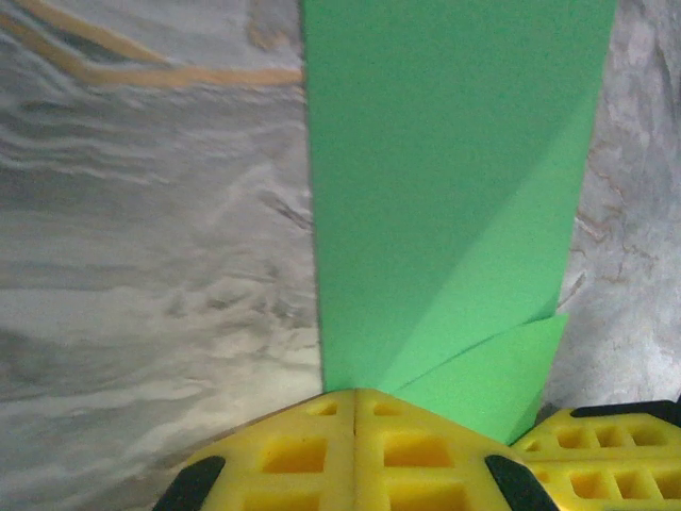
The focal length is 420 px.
Q1. Is it the paper at column 458, row 192 or the spot at column 571, row 246 that's closer to the camera?
A1. paper at column 458, row 192

Q2. Is it the spot at column 538, row 61 or the spot at column 138, row 468 that's closer to the camera?
A2. spot at column 138, row 468

Q3. Distance of the spot at column 276, row 264 from the lens (millimetres)? Number only.
A3. 73

Q4. Where along the depth axis is the spot at column 263, row 388, counting from the camera (millimetres)? Number only.
A4. 78

Q5. Camera distance of the spot at column 458, row 68 (millimetres)? Number only.
A5. 90

Q6. I'd like the distance from the camera to the spot at column 193, row 247. Report lengths in millimetres. Number only.
A6. 63

Q7. Measure the spot at column 276, row 264 to the paper at column 458, row 192, straight line. Report lengths in millimetres. Number only.
A7. 50

